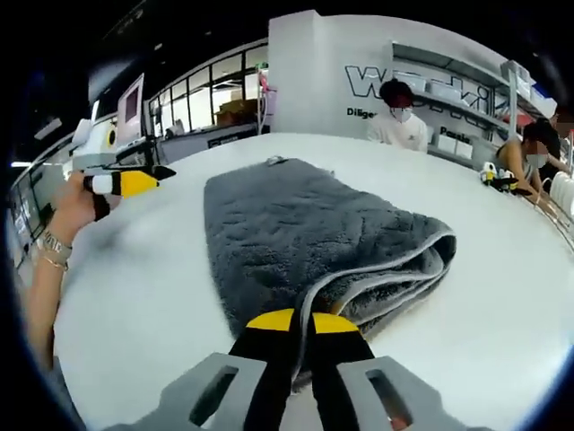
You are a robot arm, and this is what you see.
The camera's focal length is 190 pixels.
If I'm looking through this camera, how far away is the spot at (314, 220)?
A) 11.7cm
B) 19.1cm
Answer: B
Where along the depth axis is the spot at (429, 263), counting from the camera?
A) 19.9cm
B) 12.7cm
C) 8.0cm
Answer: B
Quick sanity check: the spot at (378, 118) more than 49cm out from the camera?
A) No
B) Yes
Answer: B
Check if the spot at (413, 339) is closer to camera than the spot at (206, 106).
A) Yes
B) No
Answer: A
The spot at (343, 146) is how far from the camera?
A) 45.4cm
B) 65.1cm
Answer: B
